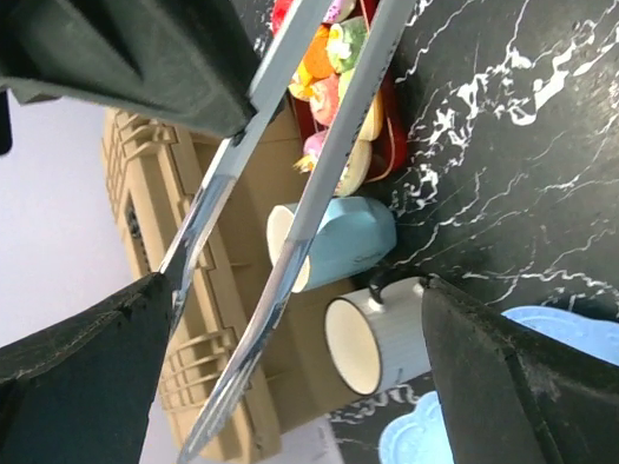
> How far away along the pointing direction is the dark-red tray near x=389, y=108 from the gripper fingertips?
11.7 inches
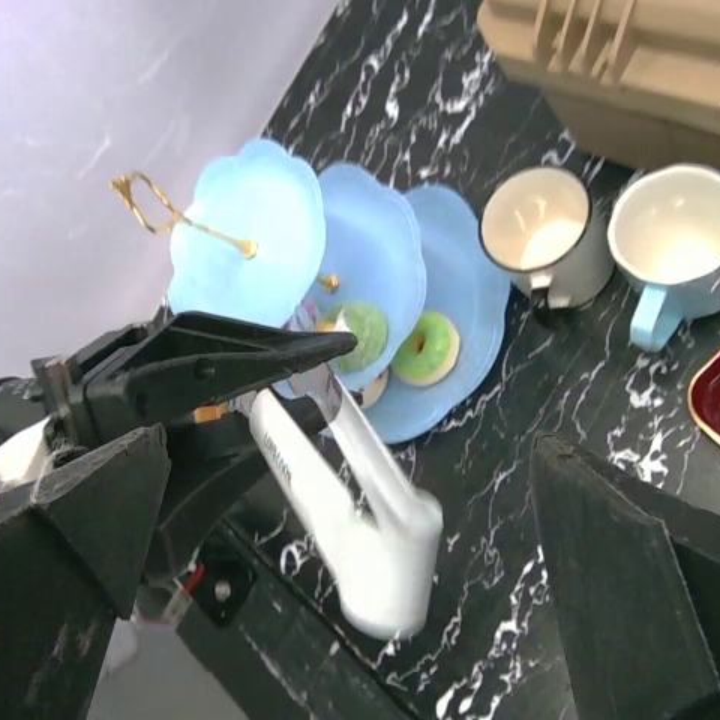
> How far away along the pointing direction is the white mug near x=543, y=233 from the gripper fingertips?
12.0 inches
